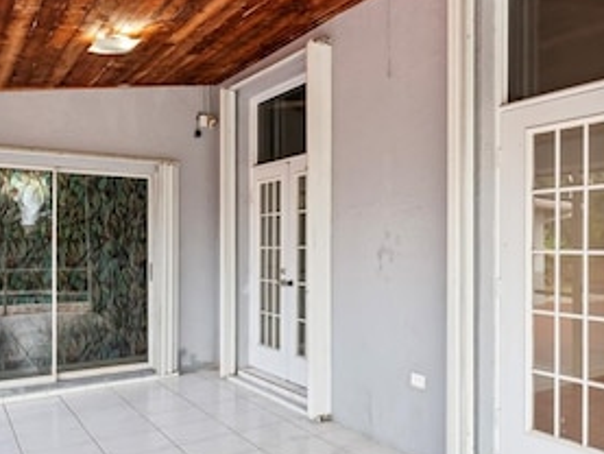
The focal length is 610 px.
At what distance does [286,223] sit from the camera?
5.37m

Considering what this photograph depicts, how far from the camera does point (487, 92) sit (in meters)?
3.15

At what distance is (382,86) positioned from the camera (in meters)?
3.94

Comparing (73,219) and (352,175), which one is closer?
(352,175)

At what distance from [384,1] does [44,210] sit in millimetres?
3615

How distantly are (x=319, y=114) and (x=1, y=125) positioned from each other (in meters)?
2.83

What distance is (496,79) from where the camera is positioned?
10.4 ft

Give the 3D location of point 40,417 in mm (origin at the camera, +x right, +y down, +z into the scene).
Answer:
(-1920, 1449, 4899)

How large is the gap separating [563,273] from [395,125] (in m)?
1.49

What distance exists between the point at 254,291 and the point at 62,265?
1.71 m

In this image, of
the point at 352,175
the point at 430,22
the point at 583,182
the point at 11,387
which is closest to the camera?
the point at 583,182

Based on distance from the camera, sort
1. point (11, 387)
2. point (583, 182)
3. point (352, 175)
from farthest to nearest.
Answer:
point (11, 387) → point (352, 175) → point (583, 182)

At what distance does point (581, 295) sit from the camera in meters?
2.73

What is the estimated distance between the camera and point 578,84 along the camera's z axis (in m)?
2.78

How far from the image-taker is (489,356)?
314 centimetres

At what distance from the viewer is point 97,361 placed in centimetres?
606

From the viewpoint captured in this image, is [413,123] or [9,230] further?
[9,230]

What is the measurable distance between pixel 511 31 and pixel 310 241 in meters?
2.10

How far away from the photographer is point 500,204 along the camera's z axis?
314 cm

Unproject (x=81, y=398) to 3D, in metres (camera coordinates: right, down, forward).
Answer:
(-1.80, 1.45, 5.41)

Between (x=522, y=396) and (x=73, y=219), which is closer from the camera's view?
(x=522, y=396)

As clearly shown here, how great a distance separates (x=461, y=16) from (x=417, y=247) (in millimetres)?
1327

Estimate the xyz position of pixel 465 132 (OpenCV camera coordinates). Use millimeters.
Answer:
(878, -501, 3125)
